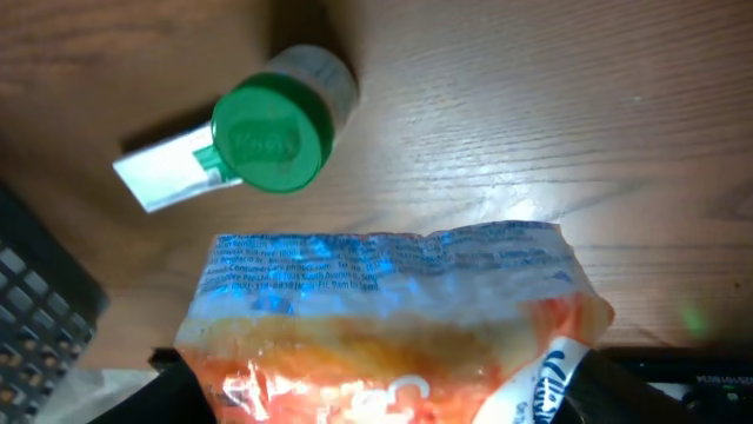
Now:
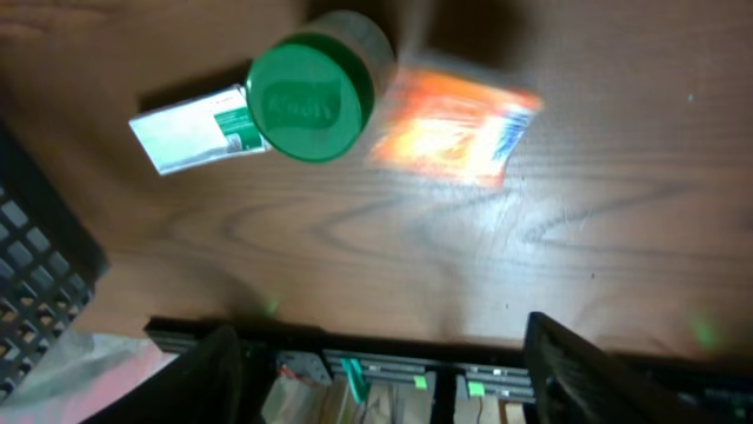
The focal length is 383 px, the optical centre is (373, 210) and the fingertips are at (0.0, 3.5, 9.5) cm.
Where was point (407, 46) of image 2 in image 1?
[367, 72]
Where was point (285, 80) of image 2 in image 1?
[246, 119]
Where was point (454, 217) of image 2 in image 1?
[434, 228]
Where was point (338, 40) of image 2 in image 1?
[293, 77]
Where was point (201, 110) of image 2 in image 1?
[179, 148]
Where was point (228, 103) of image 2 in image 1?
[203, 140]
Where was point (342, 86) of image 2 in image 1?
[299, 121]
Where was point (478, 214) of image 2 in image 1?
[456, 224]
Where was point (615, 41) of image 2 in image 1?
[560, 52]
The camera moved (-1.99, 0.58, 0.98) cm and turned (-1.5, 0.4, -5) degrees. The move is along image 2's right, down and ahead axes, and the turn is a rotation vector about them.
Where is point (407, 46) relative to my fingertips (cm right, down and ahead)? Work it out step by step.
Same point in image 1: (367, 72)
Lens distortion: small
With the camera's turn undone = (367, 72) rotated by (1.5, -0.4, 5) degrees = (377, 60)
Parallax in x = 377 - 407 = -30 px
Pixels from centre = 377 - 373 = 4 px
Depth = (focal length * move right - pixels from centre * move ahead) / parallax = (383 * (-1.99) - 4 * 0.98) / (-30) = (-762.17 - 3.92) / (-30) = -766.09 / (-30) = 25.5 cm
Right of the camera = (x - centre x) * depth / focal length = (407 - 373) * 25.5 / 383 = 2.3 cm
Down from the camera = (y - centre y) * depth / focal length = (46 - 210) * 25.5 / 383 = -10.9 cm
Offset = (right, down, depth) - fingertips = (2.3, -10.9, 25.5) - (0.0, 3.5, 9.5) = (2.3, -14.4, 16.0) cm
Between the fingers? no
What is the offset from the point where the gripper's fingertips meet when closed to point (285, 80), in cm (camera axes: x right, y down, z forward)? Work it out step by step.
Same point in image 1: (246, 119)
Lens distortion: small
With the camera's turn undone = (246, 119) rotated by (1.5, -0.4, 5) degrees = (251, 97)
Parallax in x = 251 - 285 = -34 px
Pixels from centre = 251 - 373 = -122 px
Depth = (focal length * move right - pixels from centre * move ahead) / parallax = (383 * (-1.99) - (-122) * 0.98) / (-34) = (-762.17 - (-119.56)) / (-34) = -642.61 / (-34) = 18.9 cm
Right of the camera = (x - centre x) * depth / focal length = (285 - 373) * 18.9 / 383 = -4.3 cm
Down from the camera = (y - centre y) * depth / focal length = (80 - 210) * 18.9 / 383 = -6.4 cm
Offset = (right, down, depth) - fingertips = (-4.3, -6.4, 18.9) - (0.0, 3.5, 9.5) = (-4.3, -9.9, 9.4) cm
Between the fingers? no
